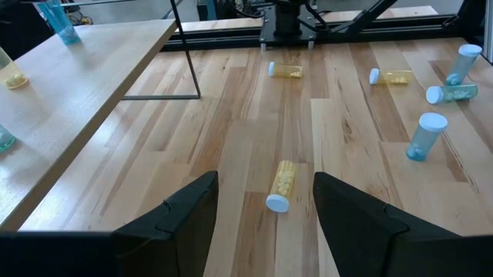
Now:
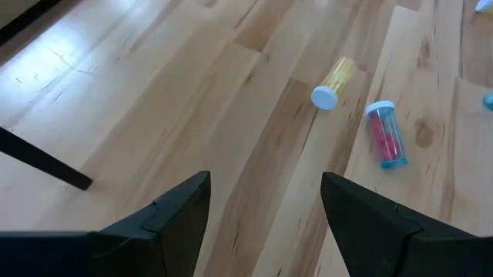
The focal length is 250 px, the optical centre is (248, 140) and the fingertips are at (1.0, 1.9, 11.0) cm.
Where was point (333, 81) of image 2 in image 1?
[282, 183]
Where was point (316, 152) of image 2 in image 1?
[287, 258]
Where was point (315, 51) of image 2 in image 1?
[259, 160]
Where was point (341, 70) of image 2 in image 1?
[285, 171]
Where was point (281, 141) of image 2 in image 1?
[253, 258]
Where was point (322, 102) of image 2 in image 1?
[277, 208]
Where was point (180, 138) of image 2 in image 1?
out of view
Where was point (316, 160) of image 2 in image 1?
[290, 266]
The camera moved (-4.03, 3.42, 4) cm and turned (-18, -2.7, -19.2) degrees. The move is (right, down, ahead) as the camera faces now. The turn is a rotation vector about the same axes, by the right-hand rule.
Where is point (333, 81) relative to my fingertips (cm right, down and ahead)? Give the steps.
Match in image 1: (282, 183)
Lens distortion: small
Corrected for the turn = (282, 183) rotated by (18, 2.7, 19.2) degrees = (291, 116)
Parallax in x = 291 - 333 = -42 px
Pixels from centre = 291 - 248 = 43 px
Depth = (focal length · move right - pixels from centre · move ahead) / parallax = (250 · (-4.03) - 43 · 4) / (-42) = (-1007.5 - 172) / (-42) = -1179.5 / (-42) = 28.1 cm
Right of the camera = (x - centre x) · depth / focal length = (333 - 248) · 28.1 / 250 = 9.6 cm
Down from the camera = (y - centre y) · depth / focal length = (81 - 140) · 28.1 / 250 = -6.6 cm
Offset = (right, down, depth) - fingertips = (9.6, -6.6, 28.1) - (1.0, 1.9, 11.0) = (8.6, -8.5, 17.1) cm
Is that point where the fingertips would close? no
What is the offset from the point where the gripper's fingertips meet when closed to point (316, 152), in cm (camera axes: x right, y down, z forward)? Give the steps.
Match in image 1: (287, 258)
Lens distortion: small
Corrected for the turn = (287, 258) rotated by (18, 2.7, 19.2) degrees = (270, 181)
Parallax in x = 270 - 316 = -46 px
Pixels from centre = 270 - 248 = 22 px
Depth = (focal length · move right - pixels from centre · move ahead) / parallax = (250 · (-4.03) - 22 · 4) / (-46) = (-1007.5 - 88) / (-46) = -1095.5 / (-46) = 23.8 cm
Right of the camera = (x - centre x) · depth / focal length = (316 - 248) · 23.8 / 250 = 6.5 cm
Down from the camera = (y - centre y) · depth / focal length = (152 - 140) · 23.8 / 250 = 1.1 cm
Offset = (right, down, depth) - fingertips = (6.5, 1.1, 23.8) - (1.0, 1.9, 11.0) = (5.5, -0.8, 12.8) cm
Is that point where the fingertips would close? no
